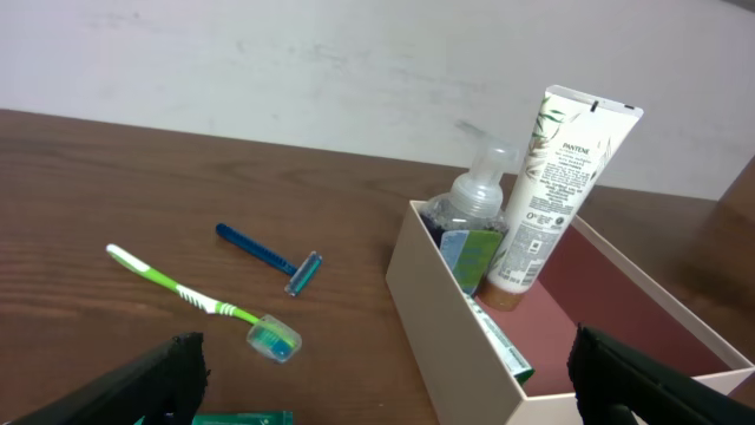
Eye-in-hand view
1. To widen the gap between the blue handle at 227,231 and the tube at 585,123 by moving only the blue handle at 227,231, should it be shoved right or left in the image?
left
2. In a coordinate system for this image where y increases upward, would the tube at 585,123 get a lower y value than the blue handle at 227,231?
no
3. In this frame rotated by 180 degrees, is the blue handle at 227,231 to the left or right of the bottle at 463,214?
right
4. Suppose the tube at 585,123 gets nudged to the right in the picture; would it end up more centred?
no
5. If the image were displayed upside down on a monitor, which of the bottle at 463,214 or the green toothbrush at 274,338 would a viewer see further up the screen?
the green toothbrush
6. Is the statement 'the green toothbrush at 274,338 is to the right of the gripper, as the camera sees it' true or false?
false
